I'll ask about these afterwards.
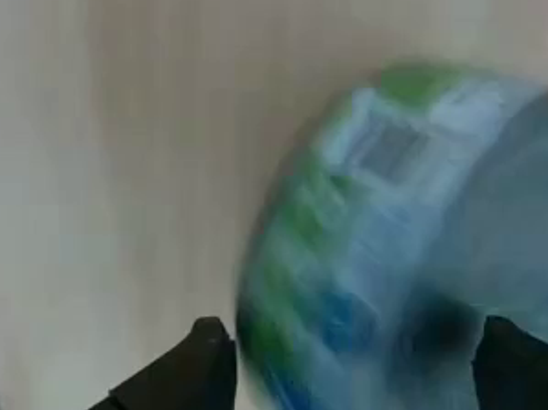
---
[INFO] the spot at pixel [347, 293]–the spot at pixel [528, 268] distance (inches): 1.6
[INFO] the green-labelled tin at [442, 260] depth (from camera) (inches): 4.0
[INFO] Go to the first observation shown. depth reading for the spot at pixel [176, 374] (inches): 3.2
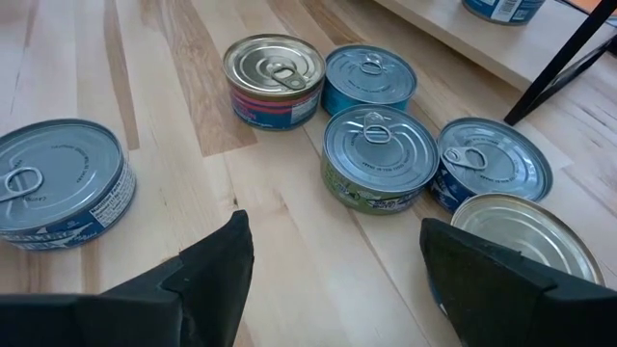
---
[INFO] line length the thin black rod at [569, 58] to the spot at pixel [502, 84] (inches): 4.1
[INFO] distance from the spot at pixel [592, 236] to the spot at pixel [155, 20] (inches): 18.6
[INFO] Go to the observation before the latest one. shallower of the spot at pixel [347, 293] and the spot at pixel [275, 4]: spot at pixel [347, 293]
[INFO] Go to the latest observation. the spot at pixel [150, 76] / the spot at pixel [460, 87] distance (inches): 12.5
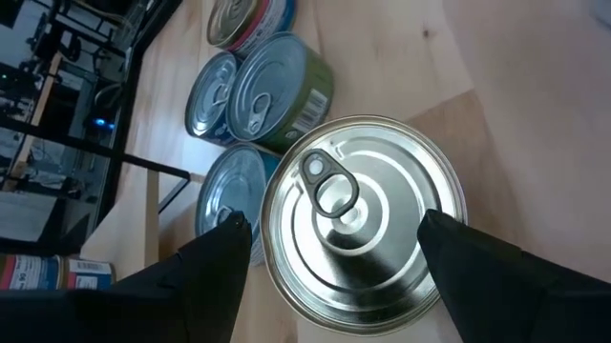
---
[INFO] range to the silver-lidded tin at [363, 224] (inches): 4.9
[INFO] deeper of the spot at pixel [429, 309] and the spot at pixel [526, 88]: spot at pixel [526, 88]
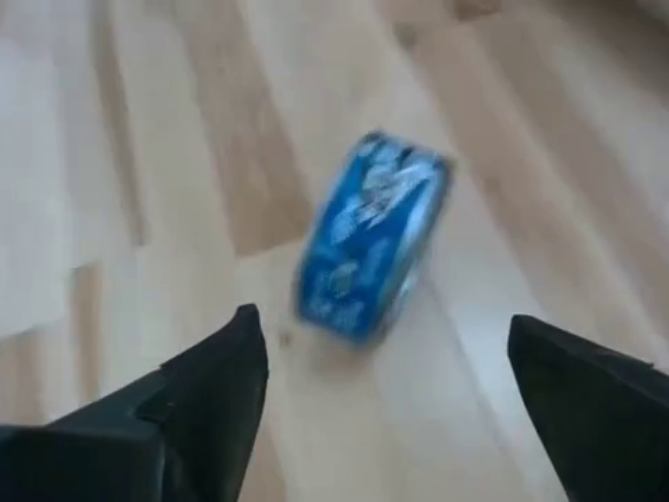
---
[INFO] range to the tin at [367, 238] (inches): 6.4
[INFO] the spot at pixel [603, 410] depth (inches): 2.8
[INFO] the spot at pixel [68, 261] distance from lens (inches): 9.7
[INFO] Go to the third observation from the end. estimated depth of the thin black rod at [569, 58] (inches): 9.6
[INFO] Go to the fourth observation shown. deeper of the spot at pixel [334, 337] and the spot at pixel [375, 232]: spot at pixel [334, 337]
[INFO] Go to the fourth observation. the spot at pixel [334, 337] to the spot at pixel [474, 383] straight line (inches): 2.6
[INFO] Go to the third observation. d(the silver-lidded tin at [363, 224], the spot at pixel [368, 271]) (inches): 0.7
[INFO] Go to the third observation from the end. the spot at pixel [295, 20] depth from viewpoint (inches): 15.2
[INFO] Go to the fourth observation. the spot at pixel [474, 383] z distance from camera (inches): 7.9
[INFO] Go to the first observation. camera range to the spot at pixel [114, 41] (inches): 4.9
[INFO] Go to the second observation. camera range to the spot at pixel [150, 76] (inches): 11.8
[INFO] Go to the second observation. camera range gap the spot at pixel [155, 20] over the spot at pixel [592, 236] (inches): 4.8
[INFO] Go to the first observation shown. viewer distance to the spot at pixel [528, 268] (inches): 4.6
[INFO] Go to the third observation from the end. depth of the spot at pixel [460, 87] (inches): 13.2
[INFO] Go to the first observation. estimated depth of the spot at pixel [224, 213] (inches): 5.9
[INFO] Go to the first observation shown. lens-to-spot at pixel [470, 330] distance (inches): 4.4
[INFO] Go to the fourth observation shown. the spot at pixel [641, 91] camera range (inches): 10.1
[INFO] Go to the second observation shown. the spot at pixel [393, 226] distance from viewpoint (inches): 8.9
